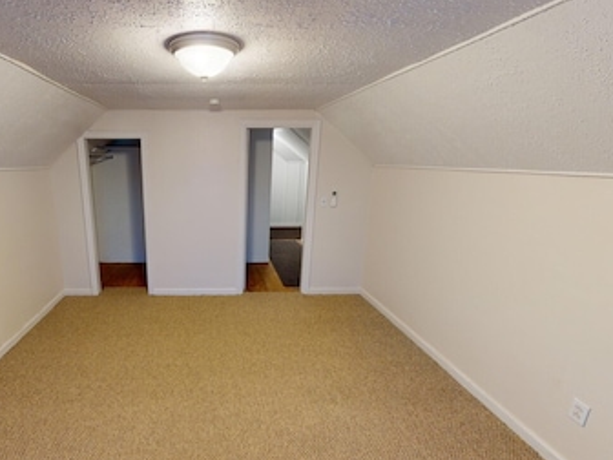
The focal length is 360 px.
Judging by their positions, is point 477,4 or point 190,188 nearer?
point 477,4

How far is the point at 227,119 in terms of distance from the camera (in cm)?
341

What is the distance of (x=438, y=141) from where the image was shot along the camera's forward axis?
2.66 meters

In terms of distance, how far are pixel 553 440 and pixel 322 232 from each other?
7.41 feet

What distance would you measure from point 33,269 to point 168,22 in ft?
8.59

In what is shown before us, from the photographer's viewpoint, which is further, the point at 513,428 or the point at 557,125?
the point at 513,428

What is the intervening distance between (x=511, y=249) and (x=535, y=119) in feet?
2.53

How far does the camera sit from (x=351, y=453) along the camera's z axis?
6.45ft

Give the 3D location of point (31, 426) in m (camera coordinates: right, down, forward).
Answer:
(-1.53, 1.10, 1.66)

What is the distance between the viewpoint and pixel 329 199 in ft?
12.6

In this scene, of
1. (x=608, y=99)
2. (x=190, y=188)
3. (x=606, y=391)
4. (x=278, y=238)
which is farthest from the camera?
(x=278, y=238)

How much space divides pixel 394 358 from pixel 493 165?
1.47m

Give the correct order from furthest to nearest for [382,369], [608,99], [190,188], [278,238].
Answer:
[278,238], [190,188], [382,369], [608,99]

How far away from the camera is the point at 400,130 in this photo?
2863mm

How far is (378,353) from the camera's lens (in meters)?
2.99

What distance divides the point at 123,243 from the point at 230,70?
341 centimetres

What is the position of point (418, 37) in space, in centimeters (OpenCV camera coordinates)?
(40, -78, 165)

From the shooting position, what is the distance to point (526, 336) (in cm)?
232

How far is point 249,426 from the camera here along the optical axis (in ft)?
6.57

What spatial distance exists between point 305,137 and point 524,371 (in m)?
4.06

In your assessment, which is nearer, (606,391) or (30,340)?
(606,391)

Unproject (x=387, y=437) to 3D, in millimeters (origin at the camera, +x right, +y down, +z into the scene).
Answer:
(364, 1108, 2130)

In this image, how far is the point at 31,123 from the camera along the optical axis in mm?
2060
